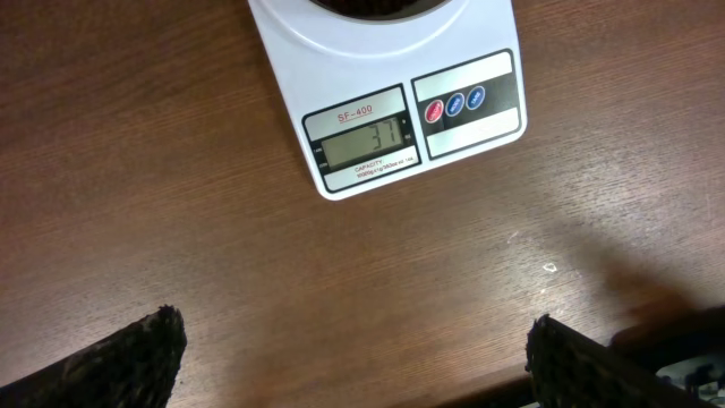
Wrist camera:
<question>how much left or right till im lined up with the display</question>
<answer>0.6 cm to the right, more or less.</answer>
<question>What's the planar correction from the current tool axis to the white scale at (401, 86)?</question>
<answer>Move the gripper 2.5 cm to the right and 3.7 cm up.</answer>
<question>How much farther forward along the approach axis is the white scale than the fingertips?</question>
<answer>The white scale: 17.2 cm.</answer>
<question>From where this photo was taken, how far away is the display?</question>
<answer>I'd estimate 24.4 cm.</answer>
